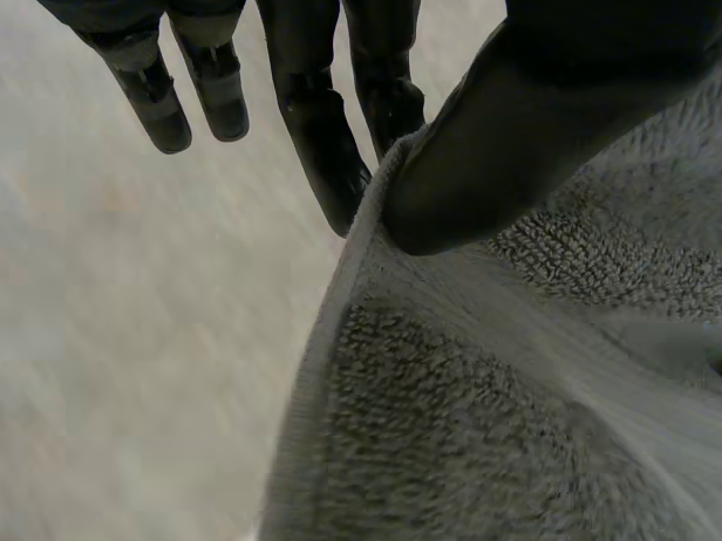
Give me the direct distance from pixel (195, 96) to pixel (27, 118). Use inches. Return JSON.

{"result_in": 7.0}

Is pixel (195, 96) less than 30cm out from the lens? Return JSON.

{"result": false}

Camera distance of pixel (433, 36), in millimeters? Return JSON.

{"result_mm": 683}

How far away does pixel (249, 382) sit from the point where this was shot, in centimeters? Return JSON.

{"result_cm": 56.4}

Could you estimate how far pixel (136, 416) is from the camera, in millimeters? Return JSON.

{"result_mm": 521}

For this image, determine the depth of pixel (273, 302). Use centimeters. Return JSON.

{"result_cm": 58.0}

